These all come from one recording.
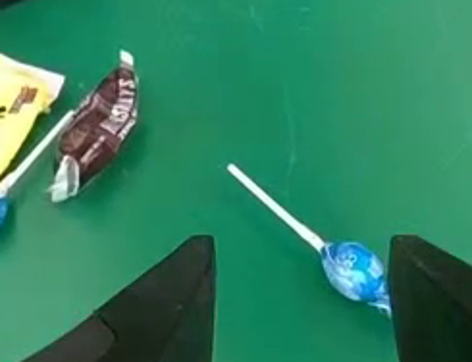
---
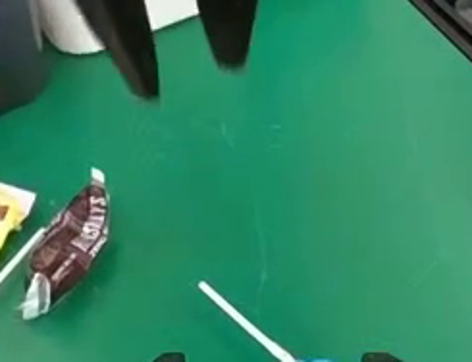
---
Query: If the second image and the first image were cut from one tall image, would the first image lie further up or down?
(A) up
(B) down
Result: B
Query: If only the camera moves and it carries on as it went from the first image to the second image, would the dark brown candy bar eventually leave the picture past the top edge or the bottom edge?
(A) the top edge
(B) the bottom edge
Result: B
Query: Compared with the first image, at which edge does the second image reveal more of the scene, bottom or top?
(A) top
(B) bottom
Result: A
